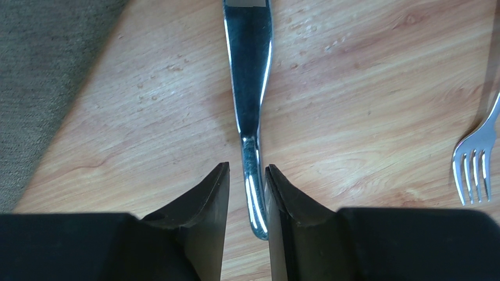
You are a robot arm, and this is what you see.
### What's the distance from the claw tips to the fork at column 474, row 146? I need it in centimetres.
15.3 cm

